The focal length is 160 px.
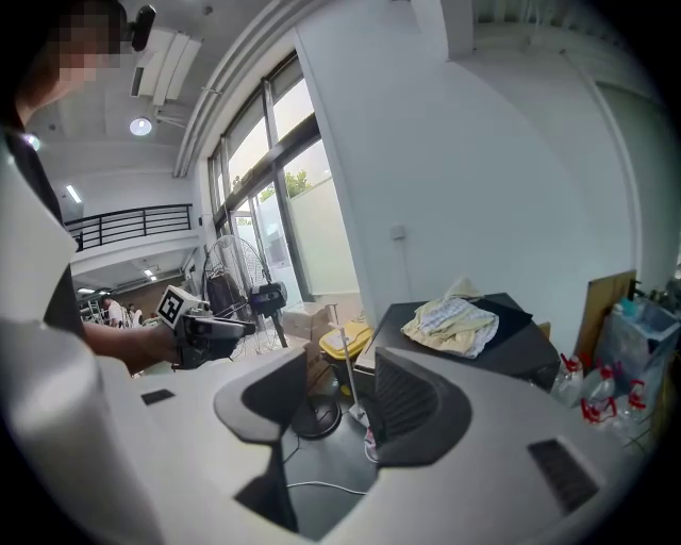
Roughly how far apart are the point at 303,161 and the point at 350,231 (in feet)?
4.037

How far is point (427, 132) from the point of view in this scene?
0.742 m

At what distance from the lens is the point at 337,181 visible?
1.130 metres

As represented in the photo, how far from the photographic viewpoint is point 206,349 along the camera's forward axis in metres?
0.253

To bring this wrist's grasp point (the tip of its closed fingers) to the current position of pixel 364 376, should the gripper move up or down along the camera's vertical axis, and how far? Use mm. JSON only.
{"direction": "down", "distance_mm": 268}

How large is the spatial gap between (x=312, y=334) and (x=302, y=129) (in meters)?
2.139

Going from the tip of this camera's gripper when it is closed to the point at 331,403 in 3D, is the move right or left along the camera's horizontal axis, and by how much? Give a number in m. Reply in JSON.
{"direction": "left", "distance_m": 0.066}

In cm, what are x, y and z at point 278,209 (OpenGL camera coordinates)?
(-84.7, 83.4, -202.7)

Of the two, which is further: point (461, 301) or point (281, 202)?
point (281, 202)

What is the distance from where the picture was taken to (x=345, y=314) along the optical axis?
1.825m

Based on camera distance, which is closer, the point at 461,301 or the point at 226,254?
the point at 461,301

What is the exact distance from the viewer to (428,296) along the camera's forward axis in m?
0.979

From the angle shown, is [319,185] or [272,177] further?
[272,177]

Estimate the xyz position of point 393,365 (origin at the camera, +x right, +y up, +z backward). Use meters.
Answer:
(0.029, -0.052, -0.077)

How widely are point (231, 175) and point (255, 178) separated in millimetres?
1277

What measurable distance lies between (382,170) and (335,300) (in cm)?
140.3

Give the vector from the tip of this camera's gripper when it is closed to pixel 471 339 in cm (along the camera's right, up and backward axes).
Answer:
(39.7, -15.1, -26.8)

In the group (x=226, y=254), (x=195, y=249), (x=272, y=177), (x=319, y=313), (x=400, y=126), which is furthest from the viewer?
(x=195, y=249)

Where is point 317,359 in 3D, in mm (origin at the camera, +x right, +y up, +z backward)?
(-216, -847, -1400)

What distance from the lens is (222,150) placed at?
8.417ft

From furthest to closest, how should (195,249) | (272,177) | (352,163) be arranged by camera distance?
1. (195,249)
2. (272,177)
3. (352,163)

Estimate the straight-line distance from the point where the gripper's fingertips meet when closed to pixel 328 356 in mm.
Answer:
1133

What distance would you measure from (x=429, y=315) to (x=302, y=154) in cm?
206.4

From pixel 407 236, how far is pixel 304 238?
1265 millimetres

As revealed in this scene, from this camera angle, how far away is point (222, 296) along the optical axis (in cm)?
262.9

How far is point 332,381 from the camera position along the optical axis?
4.461ft

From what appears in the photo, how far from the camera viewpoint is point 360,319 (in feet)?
4.925
